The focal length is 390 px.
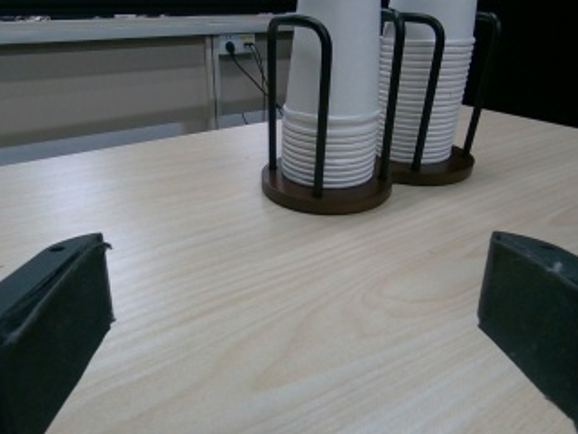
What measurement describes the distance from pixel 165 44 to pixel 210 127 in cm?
39.5

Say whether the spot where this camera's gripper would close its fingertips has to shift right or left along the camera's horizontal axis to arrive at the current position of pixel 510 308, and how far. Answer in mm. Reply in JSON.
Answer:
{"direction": "right", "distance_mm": 41}

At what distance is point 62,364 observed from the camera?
6.6 cm

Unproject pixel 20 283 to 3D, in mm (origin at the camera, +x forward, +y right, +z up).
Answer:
(64, -46, -11)

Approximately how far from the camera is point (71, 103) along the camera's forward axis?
55.33 inches

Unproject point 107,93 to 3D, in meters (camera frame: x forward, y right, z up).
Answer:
(1.460, -0.699, 0.476)

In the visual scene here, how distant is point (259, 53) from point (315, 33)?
161.7cm

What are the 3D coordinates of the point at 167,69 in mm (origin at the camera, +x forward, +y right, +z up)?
(1547, -492, 593)

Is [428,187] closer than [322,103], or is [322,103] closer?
[322,103]

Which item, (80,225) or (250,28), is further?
(250,28)

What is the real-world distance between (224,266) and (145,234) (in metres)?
0.068

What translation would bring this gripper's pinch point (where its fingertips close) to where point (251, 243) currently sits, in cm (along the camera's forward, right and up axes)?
(13.5, -2.6, -0.9)

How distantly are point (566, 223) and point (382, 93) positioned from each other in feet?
0.527

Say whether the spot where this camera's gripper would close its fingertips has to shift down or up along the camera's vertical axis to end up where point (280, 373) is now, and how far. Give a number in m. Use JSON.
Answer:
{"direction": "down", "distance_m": 0.057}

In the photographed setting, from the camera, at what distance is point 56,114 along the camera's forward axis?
1.393 m

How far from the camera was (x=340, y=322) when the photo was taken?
0.189 metres

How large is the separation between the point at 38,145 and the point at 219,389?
1.805 meters

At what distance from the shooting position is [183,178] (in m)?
0.340

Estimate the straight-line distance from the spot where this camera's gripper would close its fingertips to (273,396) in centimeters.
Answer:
7.3

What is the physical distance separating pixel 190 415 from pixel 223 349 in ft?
0.108

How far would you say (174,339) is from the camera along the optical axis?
17.5cm

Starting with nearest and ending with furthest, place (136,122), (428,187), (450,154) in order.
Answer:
(428,187) → (450,154) → (136,122)

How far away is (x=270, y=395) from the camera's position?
152 mm

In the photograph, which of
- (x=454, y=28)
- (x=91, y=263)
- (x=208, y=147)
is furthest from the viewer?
(x=208, y=147)

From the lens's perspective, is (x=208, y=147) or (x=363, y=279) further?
(x=208, y=147)

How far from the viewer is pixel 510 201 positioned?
0.313 meters

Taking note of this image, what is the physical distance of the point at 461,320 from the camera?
19.4 centimetres
